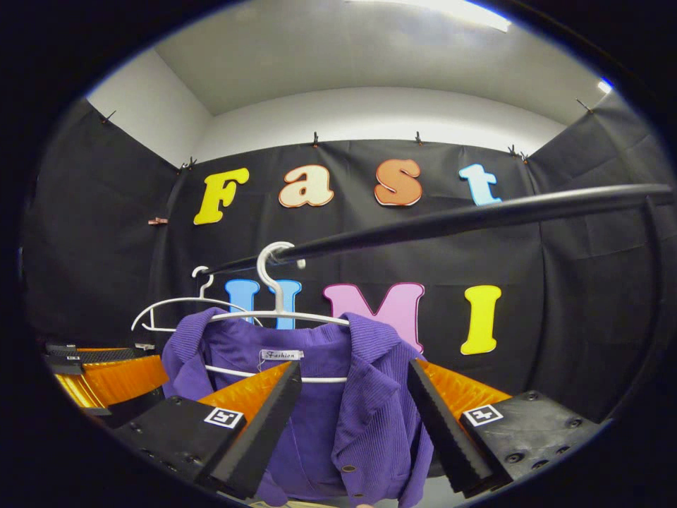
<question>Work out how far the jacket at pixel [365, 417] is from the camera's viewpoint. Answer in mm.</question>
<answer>Around 197 millimeters.</answer>
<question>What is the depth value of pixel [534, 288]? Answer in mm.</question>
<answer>659 millimeters, roughly.</answer>
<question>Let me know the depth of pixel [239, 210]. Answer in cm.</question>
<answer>Approximately 86.6 centimeters.</answer>
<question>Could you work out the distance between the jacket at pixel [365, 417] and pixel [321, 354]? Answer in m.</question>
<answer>Around 0.108 meters.</answer>
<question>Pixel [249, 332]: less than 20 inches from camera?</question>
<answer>Yep.</answer>
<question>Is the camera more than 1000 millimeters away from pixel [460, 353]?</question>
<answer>Nope.</answer>
